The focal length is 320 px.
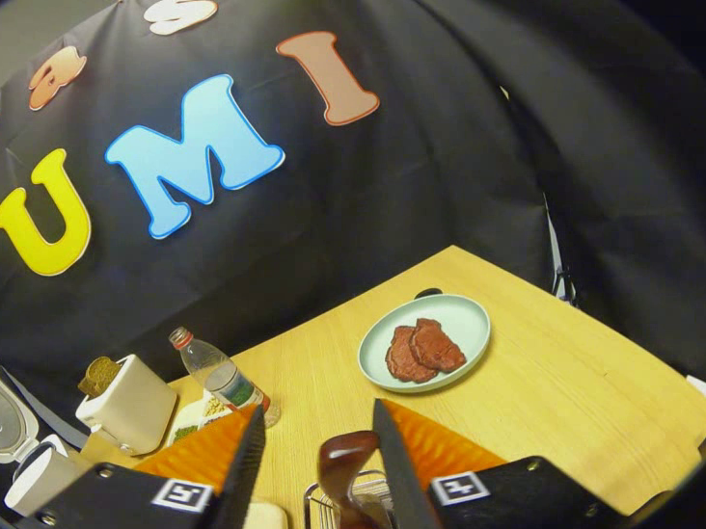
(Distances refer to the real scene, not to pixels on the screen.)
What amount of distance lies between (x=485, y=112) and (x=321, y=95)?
1.216 feet

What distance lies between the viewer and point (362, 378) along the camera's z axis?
1.391 feet

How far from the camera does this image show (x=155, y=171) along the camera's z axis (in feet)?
1.784

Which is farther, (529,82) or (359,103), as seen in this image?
(359,103)

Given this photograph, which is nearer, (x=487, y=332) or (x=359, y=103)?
(x=487, y=332)

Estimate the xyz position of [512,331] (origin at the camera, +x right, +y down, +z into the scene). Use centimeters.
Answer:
(21.7, 9.9, 36.9)

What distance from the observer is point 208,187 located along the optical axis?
1.910 ft

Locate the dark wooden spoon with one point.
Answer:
[342,495]

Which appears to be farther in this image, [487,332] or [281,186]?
[281,186]

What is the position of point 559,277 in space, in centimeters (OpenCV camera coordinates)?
(56.5, 3.4, 70.5)

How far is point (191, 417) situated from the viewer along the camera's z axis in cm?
46.4

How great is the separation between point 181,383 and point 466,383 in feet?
2.111

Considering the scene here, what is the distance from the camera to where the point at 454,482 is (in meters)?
0.064

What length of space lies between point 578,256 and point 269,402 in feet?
2.440

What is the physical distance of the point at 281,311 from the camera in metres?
0.682

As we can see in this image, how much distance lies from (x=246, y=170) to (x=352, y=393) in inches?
20.51

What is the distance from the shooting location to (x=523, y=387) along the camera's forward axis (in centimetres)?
28.4

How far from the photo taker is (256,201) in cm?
61.4
